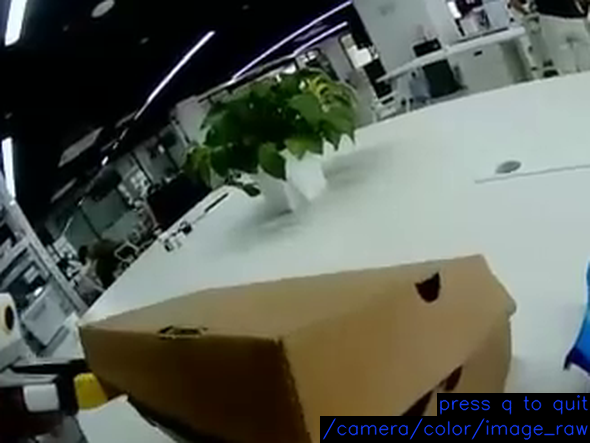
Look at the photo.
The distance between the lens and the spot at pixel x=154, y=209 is 3.098 m.
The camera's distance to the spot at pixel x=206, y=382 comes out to 0.114 m.
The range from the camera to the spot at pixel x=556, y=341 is 0.204 m.
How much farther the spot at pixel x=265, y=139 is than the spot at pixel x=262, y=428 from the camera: 0.616 m.
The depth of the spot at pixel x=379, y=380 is 0.103 m.
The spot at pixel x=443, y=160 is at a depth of 0.607 m.
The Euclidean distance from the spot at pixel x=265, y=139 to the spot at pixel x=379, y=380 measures 0.649 m.
